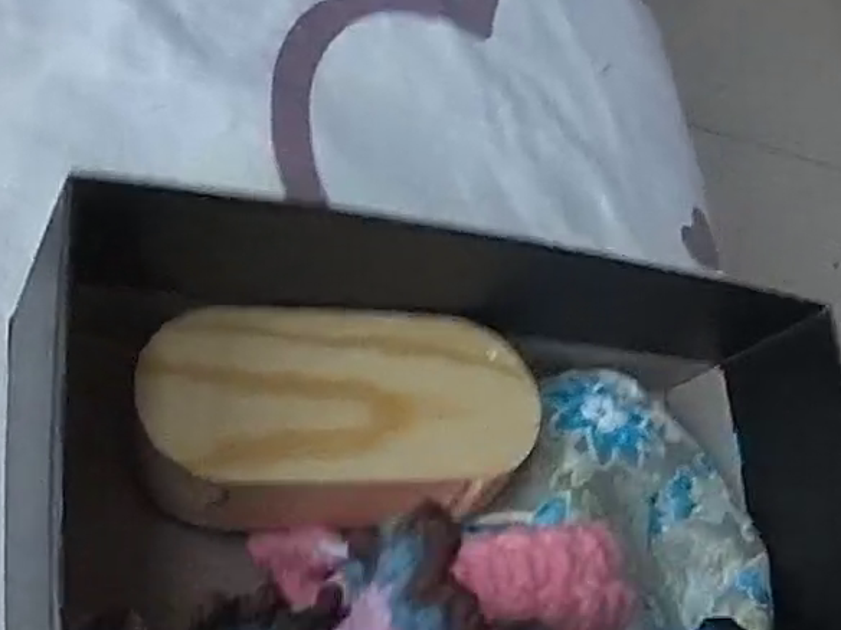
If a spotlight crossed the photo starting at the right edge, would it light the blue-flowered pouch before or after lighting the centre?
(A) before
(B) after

A

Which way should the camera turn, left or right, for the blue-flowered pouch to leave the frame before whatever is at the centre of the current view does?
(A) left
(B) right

A

